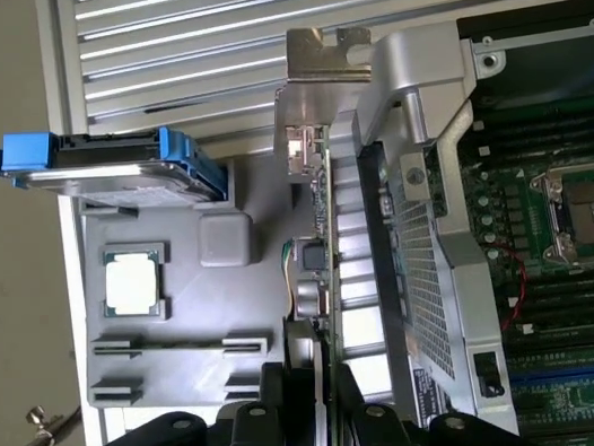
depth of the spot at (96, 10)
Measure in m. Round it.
0.40m or so.

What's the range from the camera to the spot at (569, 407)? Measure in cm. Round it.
The depth is 34cm.

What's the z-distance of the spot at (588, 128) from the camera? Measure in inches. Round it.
Its depth is about 14in.

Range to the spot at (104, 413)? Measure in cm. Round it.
That's 38cm.

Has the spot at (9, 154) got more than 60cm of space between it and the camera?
Nope

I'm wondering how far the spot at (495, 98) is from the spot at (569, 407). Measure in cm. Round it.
About 24cm.

